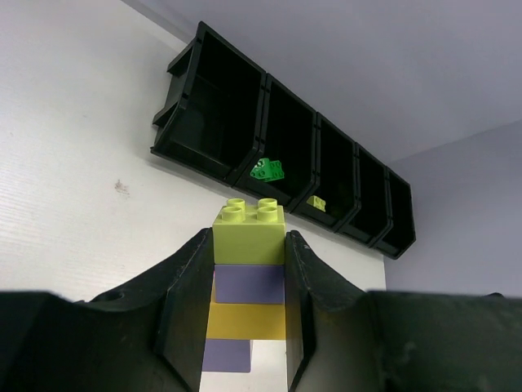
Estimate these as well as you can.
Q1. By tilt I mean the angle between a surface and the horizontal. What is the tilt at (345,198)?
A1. 90 degrees.

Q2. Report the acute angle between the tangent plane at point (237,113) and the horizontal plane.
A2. 89 degrees.

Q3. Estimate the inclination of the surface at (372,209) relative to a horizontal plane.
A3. 88 degrees.

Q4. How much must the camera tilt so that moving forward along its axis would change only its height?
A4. 46 degrees.

